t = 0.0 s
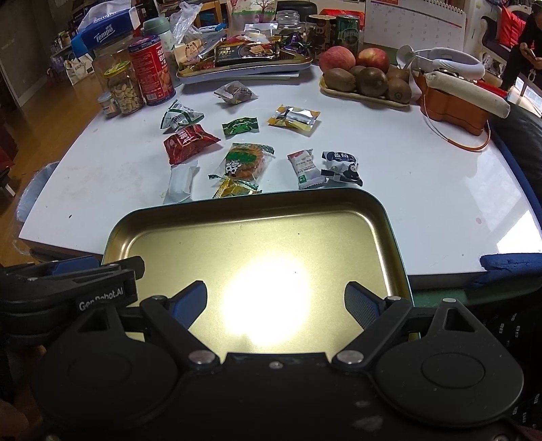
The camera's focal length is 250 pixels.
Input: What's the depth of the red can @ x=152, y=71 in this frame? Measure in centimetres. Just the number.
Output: 42.1
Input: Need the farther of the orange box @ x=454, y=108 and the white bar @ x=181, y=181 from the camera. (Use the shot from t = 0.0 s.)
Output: orange box
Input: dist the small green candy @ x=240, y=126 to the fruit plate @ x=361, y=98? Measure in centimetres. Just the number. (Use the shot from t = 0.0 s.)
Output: 25.4
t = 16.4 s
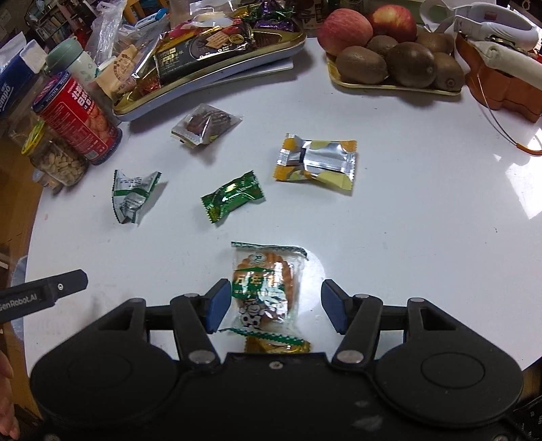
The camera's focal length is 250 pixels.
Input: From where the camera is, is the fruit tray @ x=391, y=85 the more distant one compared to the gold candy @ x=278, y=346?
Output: Yes
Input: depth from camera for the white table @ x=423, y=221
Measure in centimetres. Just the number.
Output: 20.8
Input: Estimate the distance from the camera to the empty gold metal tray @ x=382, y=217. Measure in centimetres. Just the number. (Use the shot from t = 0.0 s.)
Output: 24.7
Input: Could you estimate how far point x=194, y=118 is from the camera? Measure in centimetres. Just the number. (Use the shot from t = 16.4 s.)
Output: 26.0
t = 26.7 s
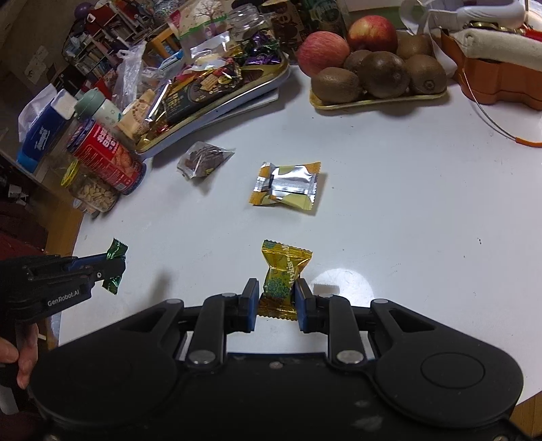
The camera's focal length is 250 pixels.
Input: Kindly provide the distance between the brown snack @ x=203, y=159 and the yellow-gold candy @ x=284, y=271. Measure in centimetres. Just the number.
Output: 23.2
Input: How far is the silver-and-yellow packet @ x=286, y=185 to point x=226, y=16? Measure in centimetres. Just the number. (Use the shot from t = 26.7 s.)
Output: 49.9
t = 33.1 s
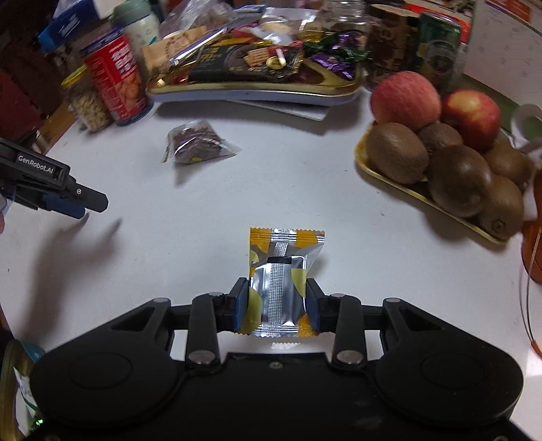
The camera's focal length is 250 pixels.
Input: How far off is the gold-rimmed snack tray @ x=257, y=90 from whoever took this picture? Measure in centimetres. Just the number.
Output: 25.7
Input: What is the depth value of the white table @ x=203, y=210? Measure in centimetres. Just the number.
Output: 23.4
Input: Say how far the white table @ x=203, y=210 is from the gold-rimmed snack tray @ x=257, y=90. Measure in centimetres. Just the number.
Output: 14.7
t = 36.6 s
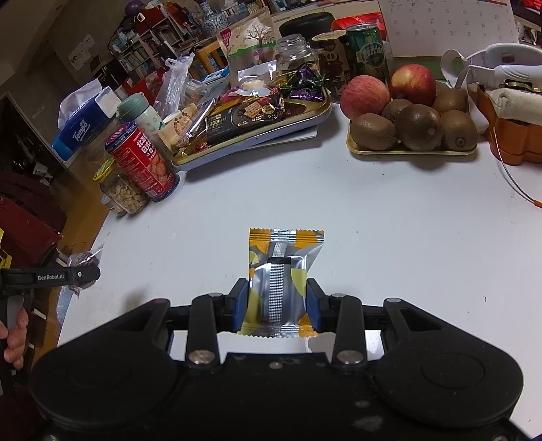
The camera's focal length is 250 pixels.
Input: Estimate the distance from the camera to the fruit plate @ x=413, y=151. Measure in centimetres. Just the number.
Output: 28.2
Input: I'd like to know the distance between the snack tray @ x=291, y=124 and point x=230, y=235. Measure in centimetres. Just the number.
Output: 18.8
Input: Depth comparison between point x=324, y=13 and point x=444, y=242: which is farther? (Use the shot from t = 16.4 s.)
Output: point x=324, y=13
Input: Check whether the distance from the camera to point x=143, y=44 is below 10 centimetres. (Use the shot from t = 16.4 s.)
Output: No
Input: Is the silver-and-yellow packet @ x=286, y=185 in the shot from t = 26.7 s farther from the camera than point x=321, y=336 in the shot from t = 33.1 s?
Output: Yes
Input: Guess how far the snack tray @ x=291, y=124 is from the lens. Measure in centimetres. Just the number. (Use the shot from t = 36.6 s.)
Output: 36.2
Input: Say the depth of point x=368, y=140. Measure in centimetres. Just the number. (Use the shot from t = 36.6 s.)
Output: 30.1
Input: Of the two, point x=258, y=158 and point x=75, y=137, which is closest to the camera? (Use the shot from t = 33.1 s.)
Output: point x=258, y=158
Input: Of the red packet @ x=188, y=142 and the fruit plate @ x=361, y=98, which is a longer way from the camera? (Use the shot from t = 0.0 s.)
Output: fruit plate
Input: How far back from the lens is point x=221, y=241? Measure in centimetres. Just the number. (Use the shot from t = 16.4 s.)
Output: 23.8
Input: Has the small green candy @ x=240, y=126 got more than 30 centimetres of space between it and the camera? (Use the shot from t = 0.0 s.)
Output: Yes
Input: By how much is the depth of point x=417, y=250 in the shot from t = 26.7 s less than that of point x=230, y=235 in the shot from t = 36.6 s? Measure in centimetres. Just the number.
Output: 14.3
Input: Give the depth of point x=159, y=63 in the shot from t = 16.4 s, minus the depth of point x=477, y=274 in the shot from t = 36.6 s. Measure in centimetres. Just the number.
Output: 8.9
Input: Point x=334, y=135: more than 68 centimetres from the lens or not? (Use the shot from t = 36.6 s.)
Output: No
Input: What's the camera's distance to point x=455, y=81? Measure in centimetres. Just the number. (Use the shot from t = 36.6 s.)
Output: 27.9
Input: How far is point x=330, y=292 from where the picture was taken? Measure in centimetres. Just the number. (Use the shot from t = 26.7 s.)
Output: 20.9
